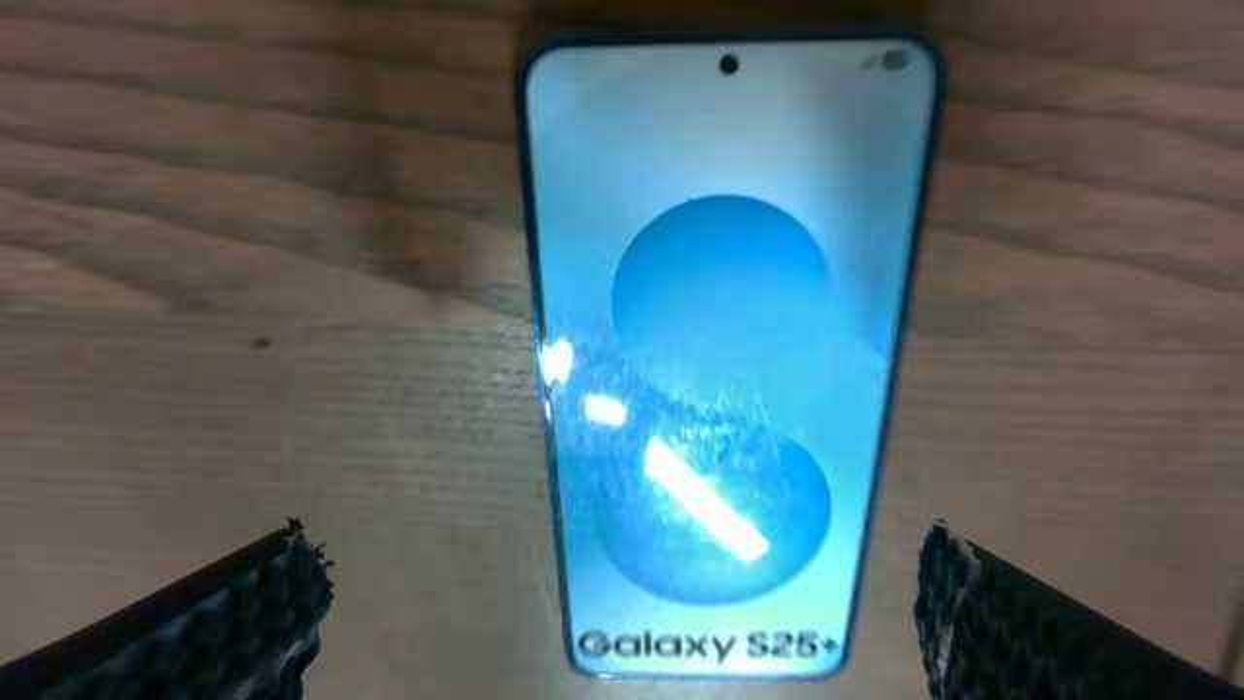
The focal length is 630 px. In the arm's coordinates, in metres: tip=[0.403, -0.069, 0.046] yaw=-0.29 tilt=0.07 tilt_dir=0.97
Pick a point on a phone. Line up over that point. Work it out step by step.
Phone: at (727, 148)
Spot straight below the gripper: (618, 424)
Offset right in the picture ~ 0.020 m
Offset up in the picture ~ 0.057 m
Picture right, in the arm's axes = (cos(yaw), sin(yaw)) = (cos(-0.29), sin(-0.29)) = (0.958, -0.286)
Picture up, in the arm's axes = (-sin(yaw), cos(yaw)) = (0.286, 0.958)
Move = offset right * picture right + offset up * picture up = 0.020 * (0.958, -0.286) + 0.057 * (0.286, 0.958) = (0.035, 0.049) m
New position = tip + move = (0.403, -0.069) + (0.035, 0.049) = (0.438, -0.020) m
Distance to move = sqrt(0.035**2 + 0.049**2) = 0.060 m
Lined up before moving (within 0.02 m)? 0.060 >= 0.02, so no
